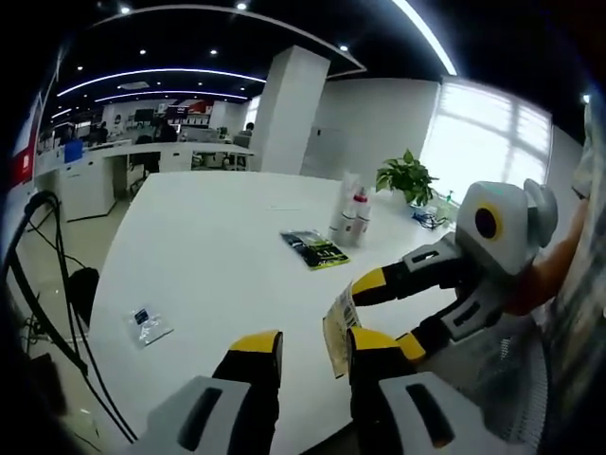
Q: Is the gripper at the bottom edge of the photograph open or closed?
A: It is open.
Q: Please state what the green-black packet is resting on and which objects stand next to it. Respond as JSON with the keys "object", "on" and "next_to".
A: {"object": "green-black packet", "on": "white table", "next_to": "bottles"}
Q: Work out whether the white table at (208, 237) or the green-black packet at (314, 249) is the more distant one. Reply in plain English.
A: Ranking the white table at (208, 237) and the green-black packet at (314, 249) by depth, the farther comes out as the green-black packet.
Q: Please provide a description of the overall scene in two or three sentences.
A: The photograph shows a wide-angle view of an office with a dark ceiling and light strips, with a large white tabletop in the foreground. On the table are a few small packets, some bottles and a leafy green plant near a bright window. Gripper fingers with yellow tips extend from the bottom edge, and a second gripping device is visible on the right.
